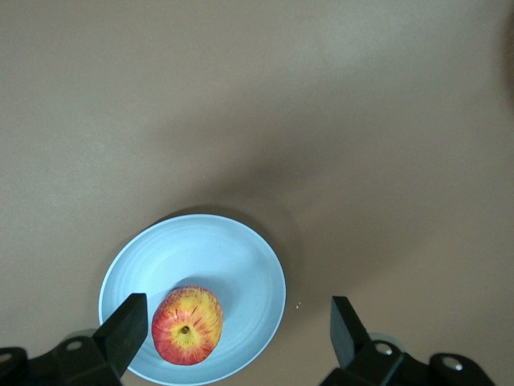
Input: How big is the gap between the gripper tips and the light blue plate at column 232, row 252?
a. 19.3cm
b. 40.0cm
c. 27.8cm
Output: a
